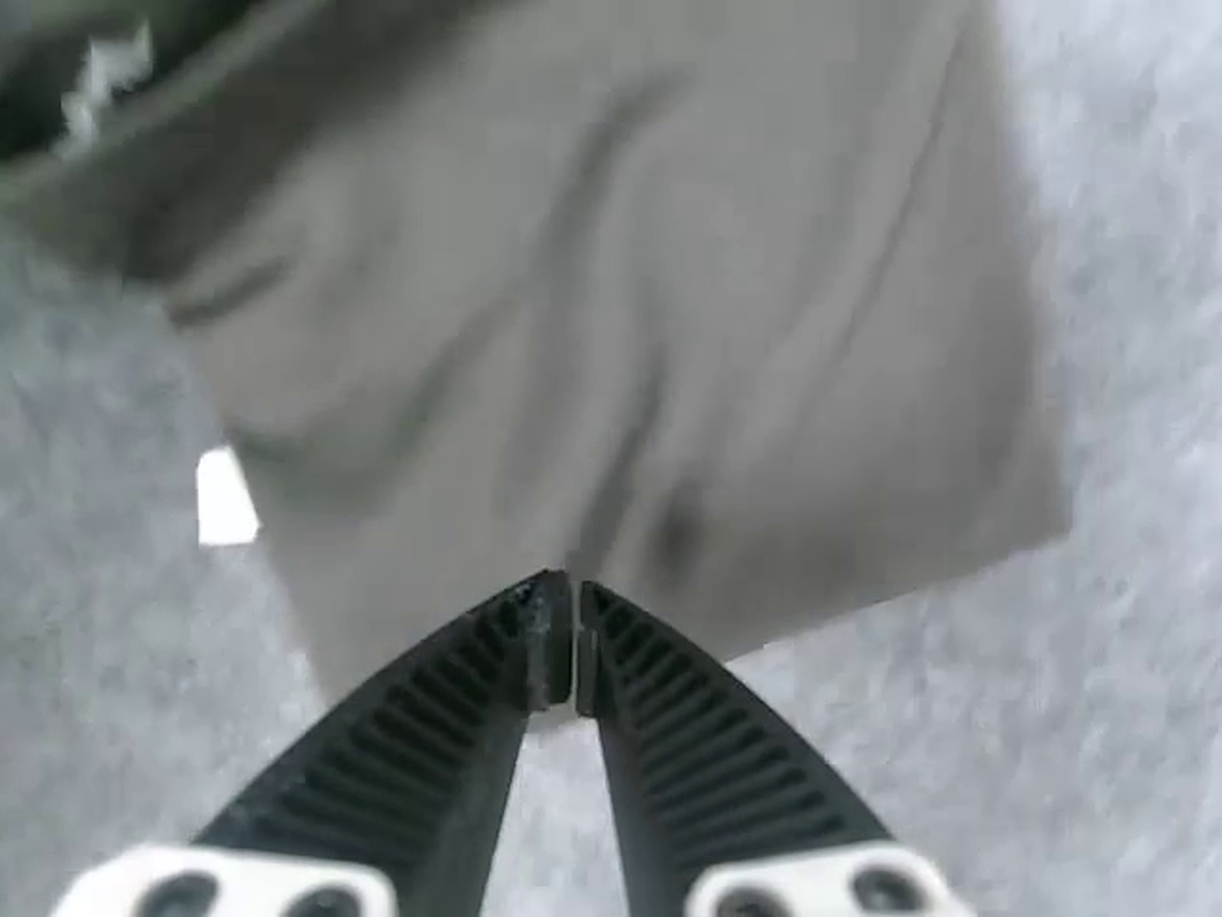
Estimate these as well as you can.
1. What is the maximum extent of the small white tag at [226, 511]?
around 21 millimeters
